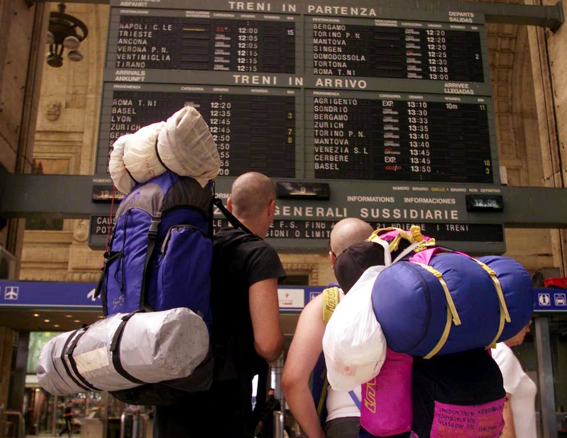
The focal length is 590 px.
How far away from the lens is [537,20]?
29.0 ft

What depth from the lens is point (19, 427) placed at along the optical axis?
8836 millimetres

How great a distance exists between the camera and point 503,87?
62.8 ft

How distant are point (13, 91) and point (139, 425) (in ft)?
18.0

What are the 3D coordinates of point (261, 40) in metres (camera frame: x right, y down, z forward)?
(-0.28, -2.29, 7.60)

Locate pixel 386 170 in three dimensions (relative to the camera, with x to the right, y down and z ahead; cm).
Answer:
(125, -60, 722)

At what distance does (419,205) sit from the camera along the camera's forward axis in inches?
277

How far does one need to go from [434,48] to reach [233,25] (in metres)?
2.66

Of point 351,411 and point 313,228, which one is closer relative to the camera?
point 351,411

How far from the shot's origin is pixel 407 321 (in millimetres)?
1472

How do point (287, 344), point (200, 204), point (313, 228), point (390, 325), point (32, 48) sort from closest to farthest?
point (390, 325) < point (200, 204) < point (313, 228) < point (32, 48) < point (287, 344)

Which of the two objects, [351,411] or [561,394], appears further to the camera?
[561,394]

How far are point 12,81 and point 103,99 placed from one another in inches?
80.1

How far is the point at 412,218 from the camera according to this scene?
7001mm

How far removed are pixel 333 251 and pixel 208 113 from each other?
509 cm

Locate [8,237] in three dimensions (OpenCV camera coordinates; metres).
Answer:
(-3.81, 0.26, 8.22)

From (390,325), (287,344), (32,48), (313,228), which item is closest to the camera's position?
(390,325)

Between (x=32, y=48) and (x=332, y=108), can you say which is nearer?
(x=332, y=108)

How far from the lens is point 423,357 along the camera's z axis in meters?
1.59

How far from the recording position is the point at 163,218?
187 centimetres

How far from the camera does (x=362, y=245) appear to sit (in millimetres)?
1888

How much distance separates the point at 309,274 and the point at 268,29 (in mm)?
10460

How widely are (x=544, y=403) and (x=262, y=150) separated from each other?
4.99 m
